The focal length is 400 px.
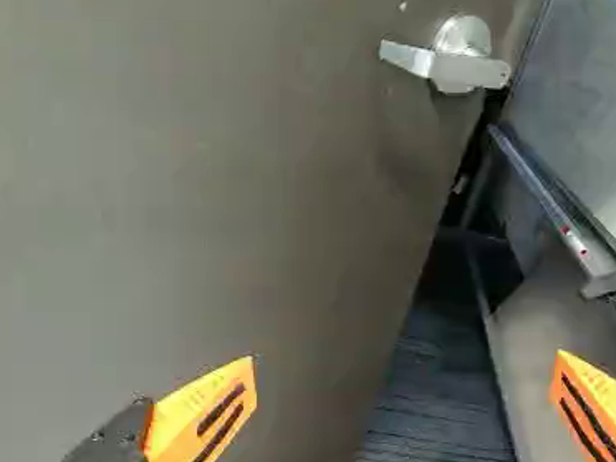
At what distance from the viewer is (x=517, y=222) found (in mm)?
1577

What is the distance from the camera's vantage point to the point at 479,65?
404 mm

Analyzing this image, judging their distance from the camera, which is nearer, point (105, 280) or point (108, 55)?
point (108, 55)

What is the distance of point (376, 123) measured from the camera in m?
0.457

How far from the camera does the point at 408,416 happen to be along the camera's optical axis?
46.37 inches

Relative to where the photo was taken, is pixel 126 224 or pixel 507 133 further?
pixel 507 133

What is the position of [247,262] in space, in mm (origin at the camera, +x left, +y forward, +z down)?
(67, 480, 38)

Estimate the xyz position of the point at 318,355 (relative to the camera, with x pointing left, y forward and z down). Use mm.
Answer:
(-18, 648, 207)

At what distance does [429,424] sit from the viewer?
3.791ft

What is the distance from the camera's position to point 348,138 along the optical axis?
0.450 meters

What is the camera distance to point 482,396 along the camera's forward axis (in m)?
1.264

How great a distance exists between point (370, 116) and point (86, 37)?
25.1cm

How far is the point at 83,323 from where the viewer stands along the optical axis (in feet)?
1.399

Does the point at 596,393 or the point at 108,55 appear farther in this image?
the point at 108,55

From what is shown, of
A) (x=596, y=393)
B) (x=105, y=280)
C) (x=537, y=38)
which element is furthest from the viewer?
(x=537, y=38)

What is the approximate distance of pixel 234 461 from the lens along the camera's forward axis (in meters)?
0.689

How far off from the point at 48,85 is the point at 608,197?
3.299ft

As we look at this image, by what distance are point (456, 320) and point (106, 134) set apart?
61.41 inches

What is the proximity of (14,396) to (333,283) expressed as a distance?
35.8 cm

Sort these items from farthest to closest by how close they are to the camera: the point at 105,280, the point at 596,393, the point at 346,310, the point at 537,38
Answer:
the point at 537,38 → the point at 346,310 → the point at 105,280 → the point at 596,393

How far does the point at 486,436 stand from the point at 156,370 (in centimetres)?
109.2

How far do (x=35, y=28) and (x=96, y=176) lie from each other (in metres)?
0.104

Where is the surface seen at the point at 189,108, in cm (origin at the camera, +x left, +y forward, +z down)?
(9.3, 36.8, -9.9)
